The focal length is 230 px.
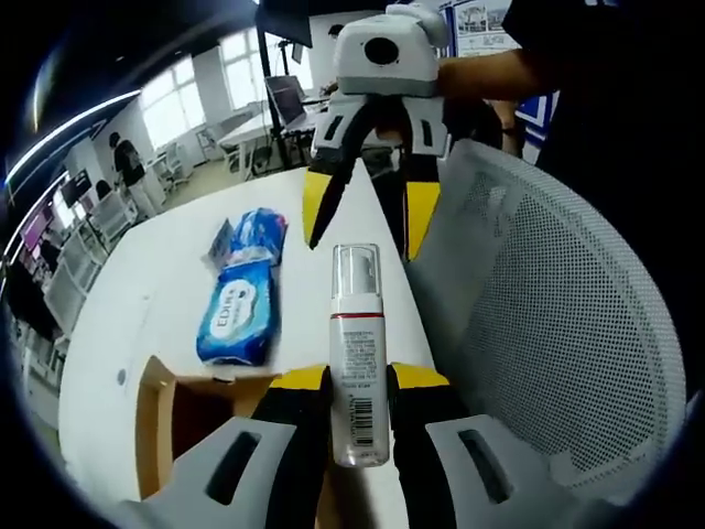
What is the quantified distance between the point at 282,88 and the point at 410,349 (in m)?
1.015

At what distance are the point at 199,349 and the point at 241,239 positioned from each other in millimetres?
209

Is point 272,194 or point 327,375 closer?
point 327,375

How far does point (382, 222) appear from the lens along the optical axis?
46.1cm

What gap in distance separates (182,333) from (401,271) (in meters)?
0.405

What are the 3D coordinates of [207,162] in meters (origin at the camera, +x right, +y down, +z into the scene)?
(-3.249, -2.105, 3.820)

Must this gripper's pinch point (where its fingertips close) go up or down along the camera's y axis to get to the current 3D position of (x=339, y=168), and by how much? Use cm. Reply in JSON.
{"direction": "up", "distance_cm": 11.2}

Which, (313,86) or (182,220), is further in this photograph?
(313,86)

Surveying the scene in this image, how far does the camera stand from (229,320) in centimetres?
28.8

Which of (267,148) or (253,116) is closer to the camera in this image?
(267,148)

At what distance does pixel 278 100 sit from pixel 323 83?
3.953 metres

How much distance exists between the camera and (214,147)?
3.594m

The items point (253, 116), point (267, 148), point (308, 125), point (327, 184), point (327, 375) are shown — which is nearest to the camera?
point (327, 375)

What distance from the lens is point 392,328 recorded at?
0.987 feet

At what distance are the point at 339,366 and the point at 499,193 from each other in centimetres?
22.8

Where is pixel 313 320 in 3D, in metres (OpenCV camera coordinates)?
(-0.068, 0.083, 0.322)

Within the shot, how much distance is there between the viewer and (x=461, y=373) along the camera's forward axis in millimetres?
238

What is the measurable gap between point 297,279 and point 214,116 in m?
5.116

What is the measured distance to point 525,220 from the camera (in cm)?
17.9

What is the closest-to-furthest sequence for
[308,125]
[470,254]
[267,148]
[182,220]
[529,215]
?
1. [529,215]
2. [470,254]
3. [182,220]
4. [308,125]
5. [267,148]

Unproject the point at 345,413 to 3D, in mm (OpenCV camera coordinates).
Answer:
(-7, 68, 88)

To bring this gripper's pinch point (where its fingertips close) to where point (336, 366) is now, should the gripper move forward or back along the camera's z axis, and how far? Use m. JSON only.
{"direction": "back", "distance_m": 0.024}

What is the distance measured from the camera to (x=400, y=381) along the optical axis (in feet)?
0.290

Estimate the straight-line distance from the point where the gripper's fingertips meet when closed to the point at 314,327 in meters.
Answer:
0.202

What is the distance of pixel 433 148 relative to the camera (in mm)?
134

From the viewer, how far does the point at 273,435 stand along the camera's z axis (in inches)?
2.00

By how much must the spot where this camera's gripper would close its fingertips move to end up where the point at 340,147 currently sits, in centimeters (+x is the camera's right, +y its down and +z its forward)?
(-1.1, -12.8, 1.9)
